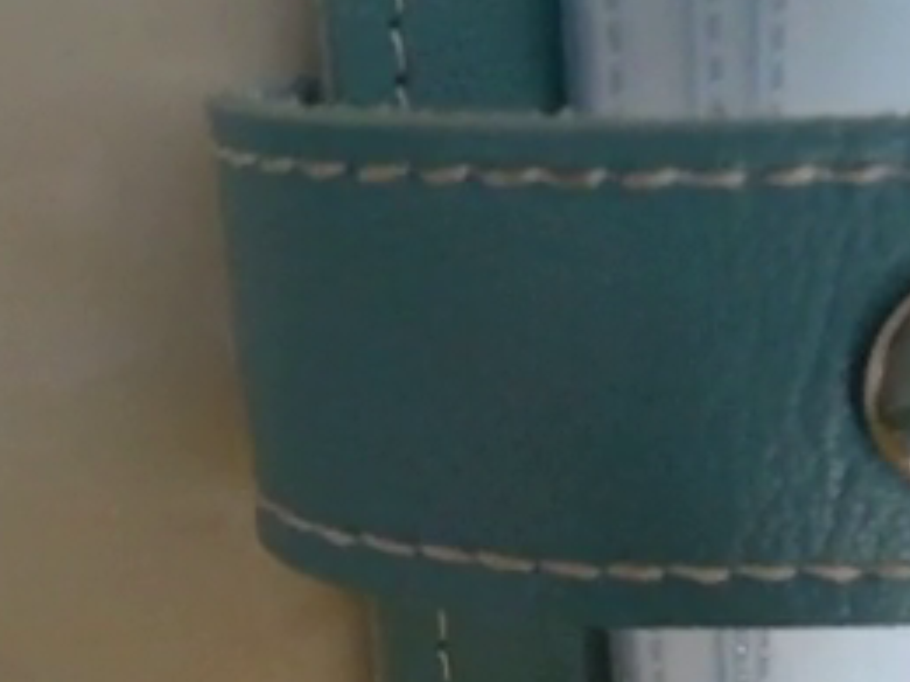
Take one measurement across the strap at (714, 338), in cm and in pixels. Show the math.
Real size ~ 2.2 cm
Edges: (710, 625), (717, 125)
Size in the image = sqrt((717 - 710)**2 + (625 - 125)**2) = 500 px
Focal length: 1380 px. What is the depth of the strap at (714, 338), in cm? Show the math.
Depth = focal length * real size / size in the image = 1380 * 2.2 / 500 = 6.1 cm
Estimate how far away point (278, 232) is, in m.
0.063
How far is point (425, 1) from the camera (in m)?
0.068
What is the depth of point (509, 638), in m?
0.079
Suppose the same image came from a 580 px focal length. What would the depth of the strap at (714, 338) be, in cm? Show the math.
Depth = focal length * real size / size in the image = 580 * 2.2 / 500 = 2.6 cm
